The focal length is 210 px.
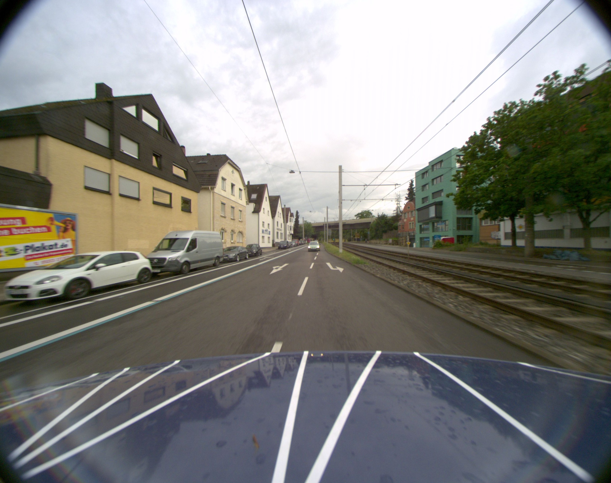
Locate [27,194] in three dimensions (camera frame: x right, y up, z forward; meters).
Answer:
(-12.47, 2.20, 9.57)

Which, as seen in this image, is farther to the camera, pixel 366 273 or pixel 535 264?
pixel 535 264

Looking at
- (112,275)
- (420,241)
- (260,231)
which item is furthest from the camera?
(420,241)

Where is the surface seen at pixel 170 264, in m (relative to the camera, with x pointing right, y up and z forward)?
(-6.95, -1.04, 10.92)

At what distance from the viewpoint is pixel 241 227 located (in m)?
32.7

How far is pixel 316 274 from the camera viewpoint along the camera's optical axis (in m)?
10.5

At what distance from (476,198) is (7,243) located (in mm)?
34382

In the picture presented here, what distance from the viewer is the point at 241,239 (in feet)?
110

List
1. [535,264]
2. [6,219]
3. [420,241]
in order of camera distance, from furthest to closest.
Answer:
[420,241]
[535,264]
[6,219]

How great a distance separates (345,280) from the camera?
877 cm

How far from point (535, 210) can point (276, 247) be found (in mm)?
38509

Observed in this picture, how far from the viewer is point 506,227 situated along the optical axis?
2813cm

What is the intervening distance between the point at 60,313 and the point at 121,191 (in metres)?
11.1

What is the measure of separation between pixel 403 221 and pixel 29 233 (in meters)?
69.6

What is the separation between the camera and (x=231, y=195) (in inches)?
1157

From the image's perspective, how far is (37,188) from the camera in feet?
32.3

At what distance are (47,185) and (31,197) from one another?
95 cm

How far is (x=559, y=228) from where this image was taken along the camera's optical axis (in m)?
22.8

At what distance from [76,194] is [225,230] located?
650 inches

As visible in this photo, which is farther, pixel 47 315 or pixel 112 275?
pixel 112 275

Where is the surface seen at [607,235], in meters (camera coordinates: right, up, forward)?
(27.29, 0.76, 19.46)

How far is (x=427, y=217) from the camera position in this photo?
45.6 meters

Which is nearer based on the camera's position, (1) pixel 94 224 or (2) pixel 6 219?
(2) pixel 6 219
